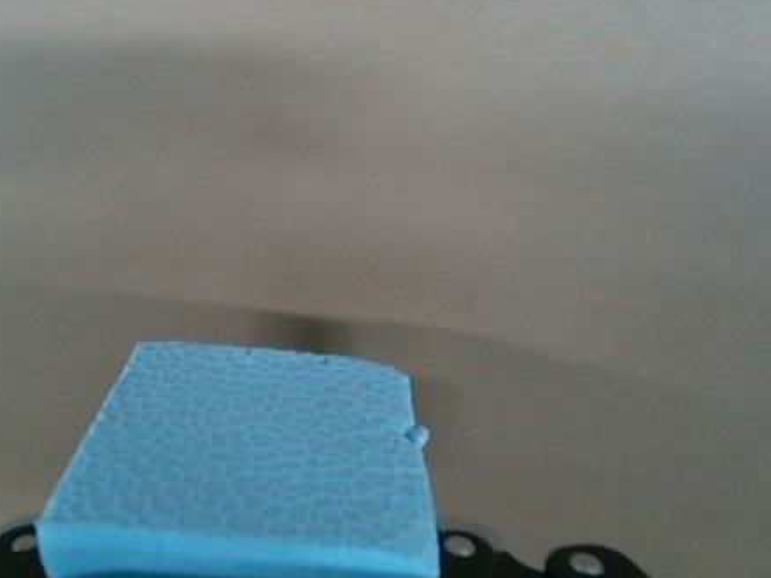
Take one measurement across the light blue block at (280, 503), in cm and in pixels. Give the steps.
Actual size ≈ 5.7 cm
Edges: (48, 503), (431, 503)
Apparent size = 431 − 48 = 383 px
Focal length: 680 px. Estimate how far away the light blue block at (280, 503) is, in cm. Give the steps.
Distance = focal length × actual size / apparent size = 680 × 5.7 / 383 = 10.1 cm
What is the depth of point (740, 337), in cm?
15.8
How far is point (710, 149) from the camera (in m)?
0.15
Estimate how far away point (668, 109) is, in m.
0.14
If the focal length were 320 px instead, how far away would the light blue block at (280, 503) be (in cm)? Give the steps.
Distance = focal length × actual size / apparent size = 320 × 5.7 / 383 = 4.8 cm
